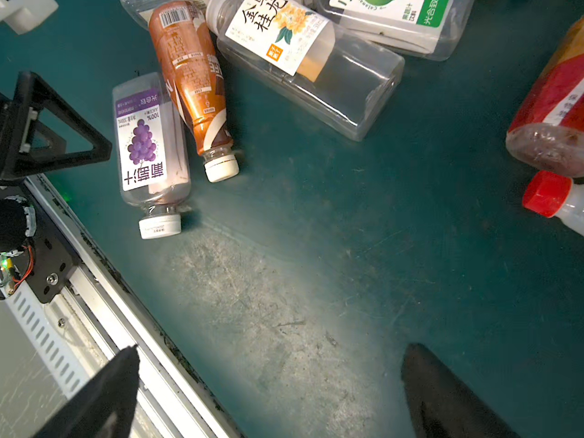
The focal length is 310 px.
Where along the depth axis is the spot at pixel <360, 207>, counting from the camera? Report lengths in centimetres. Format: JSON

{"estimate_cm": 29.7}

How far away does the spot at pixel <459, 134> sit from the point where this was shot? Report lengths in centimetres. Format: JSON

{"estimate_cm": 28.1}

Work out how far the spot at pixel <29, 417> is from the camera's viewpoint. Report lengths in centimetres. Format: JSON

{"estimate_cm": 36.8}

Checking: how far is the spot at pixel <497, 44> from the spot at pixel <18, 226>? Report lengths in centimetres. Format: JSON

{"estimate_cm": 53.0}

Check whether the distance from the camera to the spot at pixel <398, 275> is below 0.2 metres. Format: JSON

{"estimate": false}

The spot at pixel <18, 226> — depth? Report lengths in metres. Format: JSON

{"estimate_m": 0.340}

